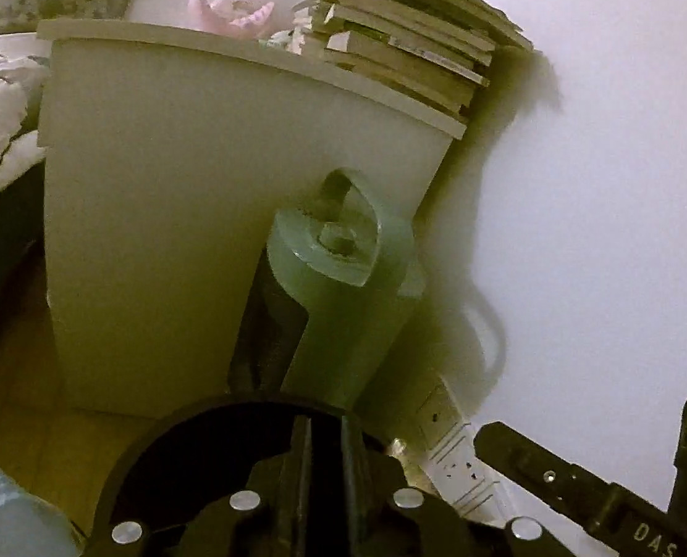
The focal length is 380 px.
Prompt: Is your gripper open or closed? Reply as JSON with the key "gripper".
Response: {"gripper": "open"}

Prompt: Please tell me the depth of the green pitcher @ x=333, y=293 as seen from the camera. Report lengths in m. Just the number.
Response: 0.376

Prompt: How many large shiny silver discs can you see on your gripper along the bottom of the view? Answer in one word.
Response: Four

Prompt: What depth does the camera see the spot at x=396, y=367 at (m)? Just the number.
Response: 0.620

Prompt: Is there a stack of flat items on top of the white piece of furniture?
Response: Yes, a stack of flat items sits on top of it.

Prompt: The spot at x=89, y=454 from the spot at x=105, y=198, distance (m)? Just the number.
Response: 0.514

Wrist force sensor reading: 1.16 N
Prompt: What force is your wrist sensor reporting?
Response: 1.16 N

